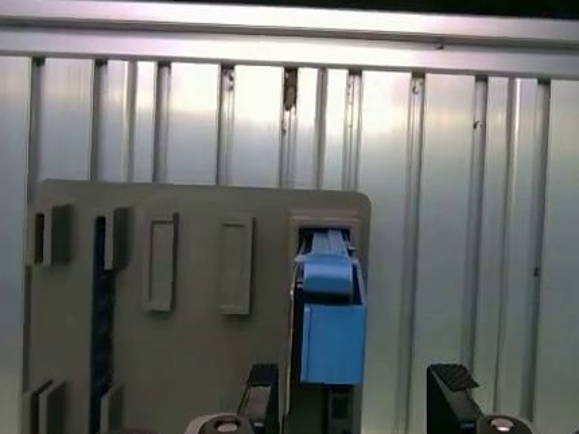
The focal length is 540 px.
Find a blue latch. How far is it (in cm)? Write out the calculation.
Location: (331, 275)
Edges: (303, 308), (365, 307)
Span in the image = √((365 - 303)² + (308 - 307)²) = 62 px
Real span ≈ 2.1 cm
Depth = focal length × real span / span in the image = 540 × 2.1 / 62 = 18.3 cm
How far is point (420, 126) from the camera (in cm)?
33.9
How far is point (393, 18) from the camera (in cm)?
33.3
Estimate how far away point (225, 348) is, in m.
0.328
